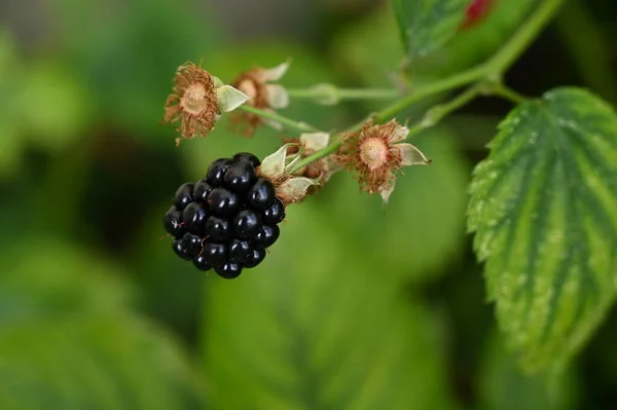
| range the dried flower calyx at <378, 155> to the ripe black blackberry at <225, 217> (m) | 0.027 |
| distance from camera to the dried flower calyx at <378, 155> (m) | 0.180 |
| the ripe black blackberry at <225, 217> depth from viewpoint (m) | 0.174 |
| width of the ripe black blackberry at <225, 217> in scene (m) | 0.019 |
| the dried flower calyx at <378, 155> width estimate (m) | 0.014 |
